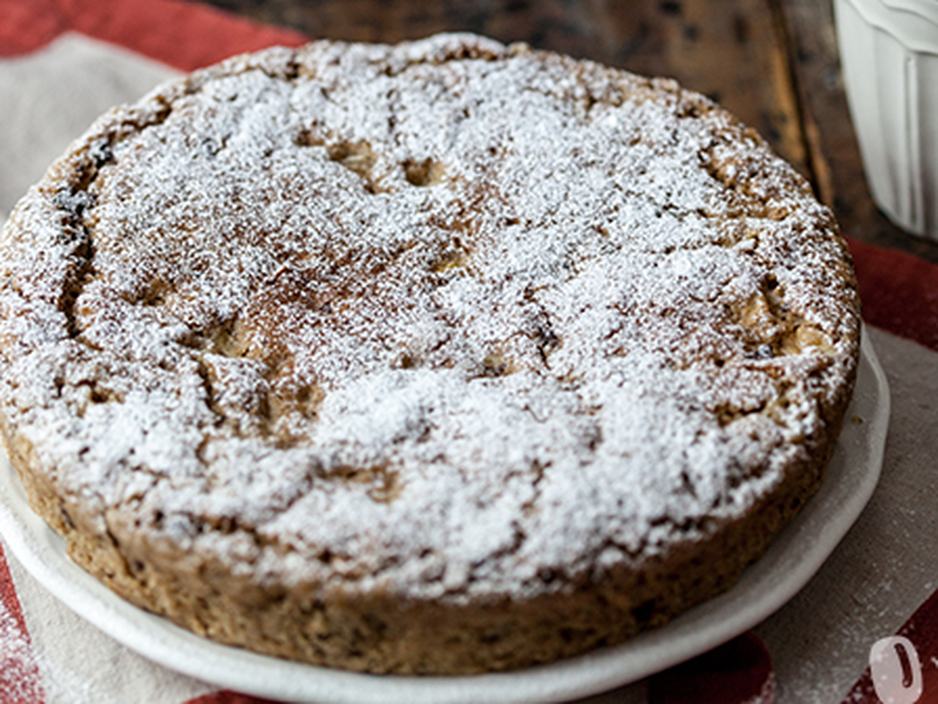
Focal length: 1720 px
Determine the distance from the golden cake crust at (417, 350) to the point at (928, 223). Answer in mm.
Straight line: 220 mm.
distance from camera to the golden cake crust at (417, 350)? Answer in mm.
I'd say 447 mm.
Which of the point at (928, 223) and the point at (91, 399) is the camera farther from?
I think the point at (928, 223).
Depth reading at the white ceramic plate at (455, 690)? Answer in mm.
Looks like 406 mm.
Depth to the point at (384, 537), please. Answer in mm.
It's roughly 397 mm from the lens.
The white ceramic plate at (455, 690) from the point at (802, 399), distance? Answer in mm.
Approximately 112 mm.
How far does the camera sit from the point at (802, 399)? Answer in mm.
About 428 mm.
